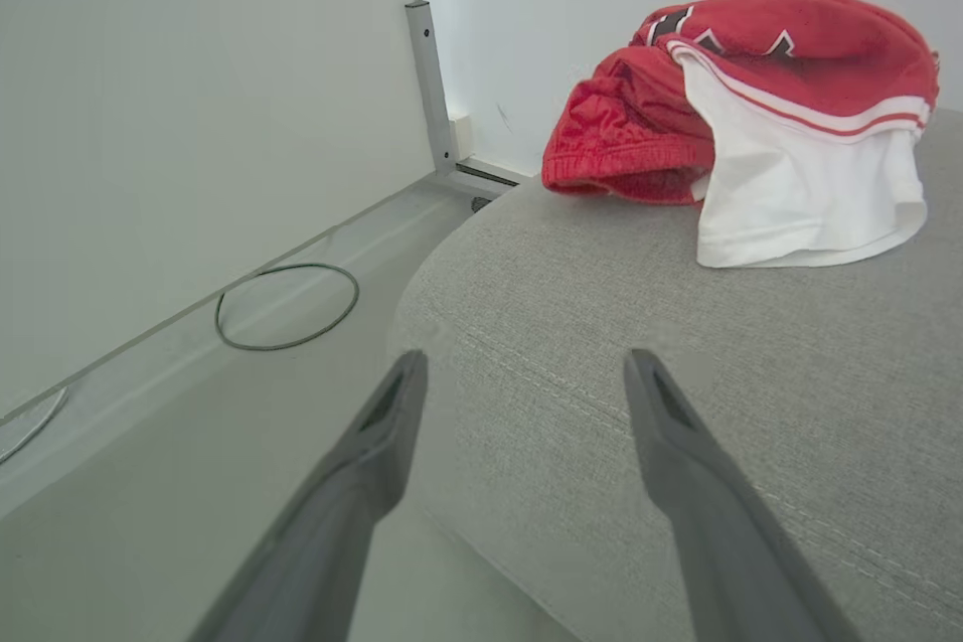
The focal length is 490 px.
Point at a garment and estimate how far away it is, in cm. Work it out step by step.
Pixel: (763, 97)
Endpoints: (556, 127), (924, 127)
Apparent span = 924 - 556 = 368 px
Actual span ~ 19.5 cm
Distance = focal length * actual span / apparent span = 490 * 19.5 / 368 = 26.0 cm
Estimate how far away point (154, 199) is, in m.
0.607
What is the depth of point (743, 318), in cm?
24.6
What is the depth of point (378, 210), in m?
0.940
